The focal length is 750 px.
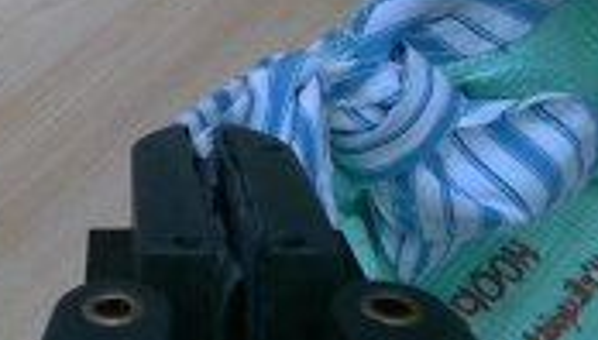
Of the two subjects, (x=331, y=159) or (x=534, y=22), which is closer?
(x=331, y=159)

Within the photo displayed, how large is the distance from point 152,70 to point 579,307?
0.474 ft

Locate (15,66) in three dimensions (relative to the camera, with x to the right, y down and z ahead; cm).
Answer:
(-9.8, -3.6, 24.6)

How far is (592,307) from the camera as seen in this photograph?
0.733 feet

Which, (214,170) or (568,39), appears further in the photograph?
(568,39)

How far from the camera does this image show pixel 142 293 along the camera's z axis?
0.074 m

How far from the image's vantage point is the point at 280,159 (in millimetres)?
98

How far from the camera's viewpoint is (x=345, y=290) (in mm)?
77

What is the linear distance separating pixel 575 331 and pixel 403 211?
0.319 feet

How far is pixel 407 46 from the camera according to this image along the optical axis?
134 millimetres

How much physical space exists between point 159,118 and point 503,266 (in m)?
0.110

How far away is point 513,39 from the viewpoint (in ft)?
0.512

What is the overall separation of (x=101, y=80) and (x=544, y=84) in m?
0.145

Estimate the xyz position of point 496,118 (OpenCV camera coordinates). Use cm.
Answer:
(3.4, -0.9, 14.6)

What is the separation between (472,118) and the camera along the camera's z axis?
0.143 metres

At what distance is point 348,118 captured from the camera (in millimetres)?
131

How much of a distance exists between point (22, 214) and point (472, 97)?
0.138 m

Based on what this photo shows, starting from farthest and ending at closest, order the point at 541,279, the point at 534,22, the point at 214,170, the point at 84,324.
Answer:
the point at 541,279 > the point at 534,22 > the point at 214,170 > the point at 84,324

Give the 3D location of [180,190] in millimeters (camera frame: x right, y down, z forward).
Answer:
(-15, 3, 92)

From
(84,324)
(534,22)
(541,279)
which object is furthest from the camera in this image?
(541,279)

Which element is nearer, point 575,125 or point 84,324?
point 84,324

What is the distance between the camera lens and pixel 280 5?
0.891ft
